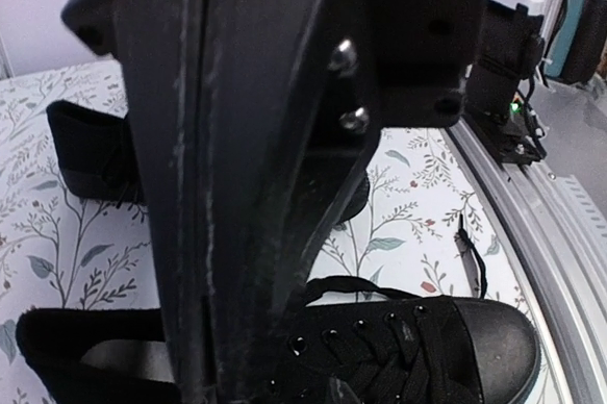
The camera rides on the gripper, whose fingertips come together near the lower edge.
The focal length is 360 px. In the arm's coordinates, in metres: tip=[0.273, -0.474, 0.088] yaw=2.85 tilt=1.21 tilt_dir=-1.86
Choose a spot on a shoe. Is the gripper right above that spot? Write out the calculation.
Shoe: pixel (441, 369)
Spot straight below the gripper: (272, 397)
Gap right in the image ≈ 0.075 m
Gap up in the image ≈ 0.018 m
Image right, in the arm's axes = (cos(yaw), sin(yaw)) = (cos(2.85), sin(2.85)) = (-0.958, 0.287)
Image up, in the arm's axes = (-sin(yaw), cos(yaw)) = (-0.287, -0.958)
Move = gap right × image right + gap up × image up = 0.075 × (-0.958, 0.287) + 0.018 × (-0.287, -0.958) = (-0.077, 0.004) m
New position = tip + move = (0.273, -0.474) + (-0.077, 0.004) = (0.196, -0.470) m
Length of the move = √((-0.077)² + 0.004²) = 0.077 m
Lined up (within 0.02 m)? 0.077 ≥ 0.02, so no
